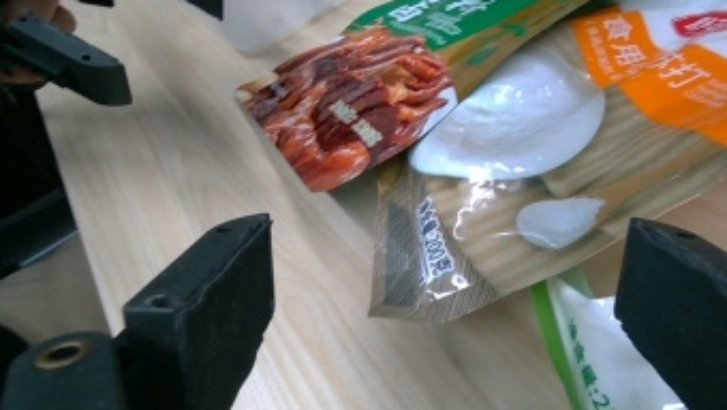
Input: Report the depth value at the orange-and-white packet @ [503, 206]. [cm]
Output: 15.4 centimeters
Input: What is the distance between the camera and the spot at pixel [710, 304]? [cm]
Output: 6.6 centimeters
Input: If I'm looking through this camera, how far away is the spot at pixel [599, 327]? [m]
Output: 0.117 meters
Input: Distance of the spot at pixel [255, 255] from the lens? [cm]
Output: 8.7 centimeters
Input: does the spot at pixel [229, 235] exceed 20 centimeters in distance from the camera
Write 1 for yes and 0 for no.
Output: 0
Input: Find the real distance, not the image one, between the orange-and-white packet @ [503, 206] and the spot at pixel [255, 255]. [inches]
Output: 3.8 inches
